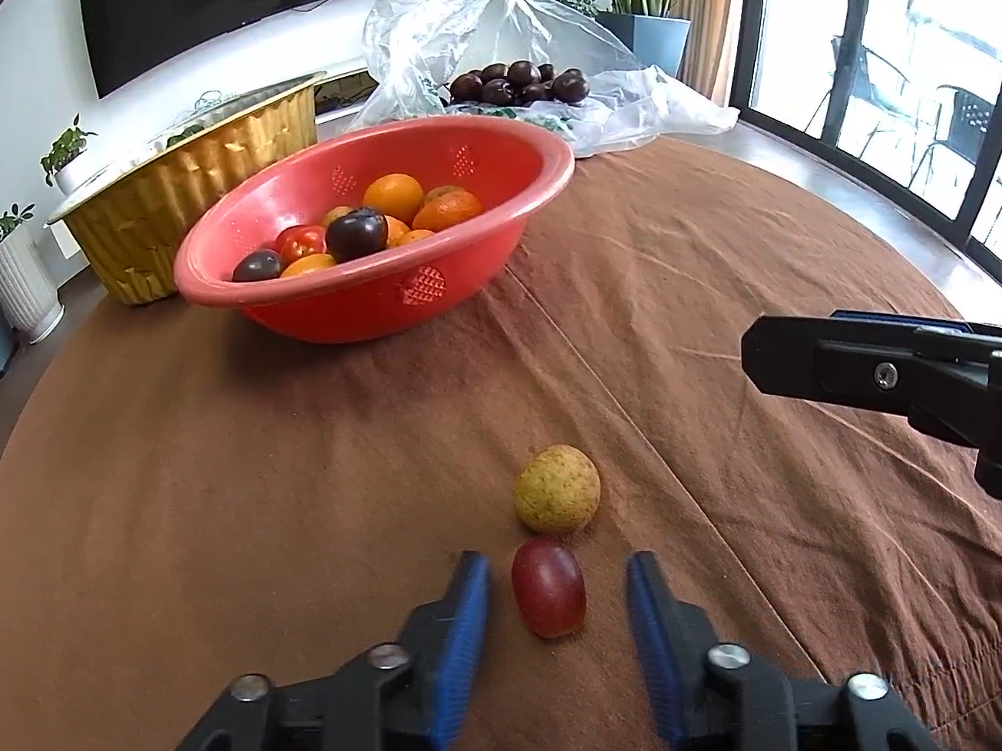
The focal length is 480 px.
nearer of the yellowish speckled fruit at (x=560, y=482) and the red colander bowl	yellowish speckled fruit
